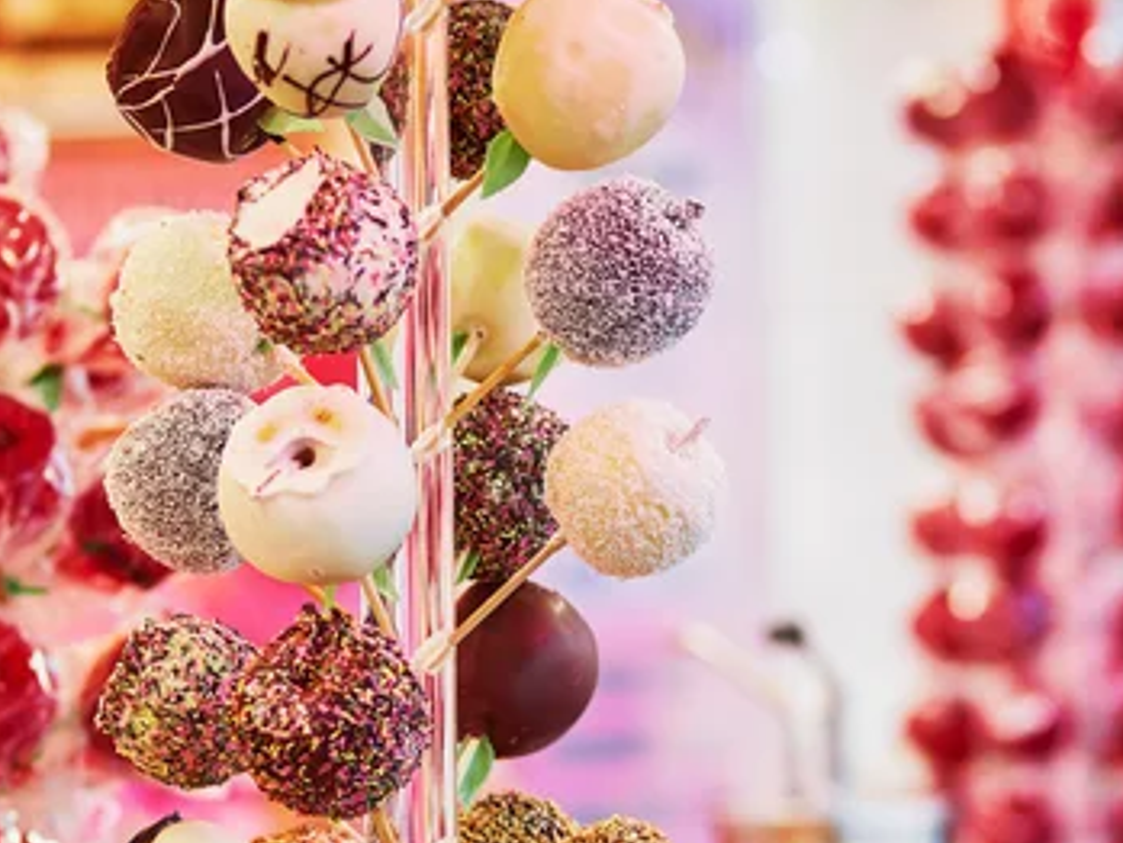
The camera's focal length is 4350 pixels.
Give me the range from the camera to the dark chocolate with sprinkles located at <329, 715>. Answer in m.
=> 1.571 m
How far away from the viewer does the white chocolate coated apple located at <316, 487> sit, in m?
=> 1.573 m
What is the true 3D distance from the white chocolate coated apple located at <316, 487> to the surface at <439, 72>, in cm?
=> 21.5 cm
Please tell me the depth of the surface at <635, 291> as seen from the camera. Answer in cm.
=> 164.5 cm
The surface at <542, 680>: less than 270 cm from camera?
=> Yep
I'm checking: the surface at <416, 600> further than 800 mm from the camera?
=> Yep
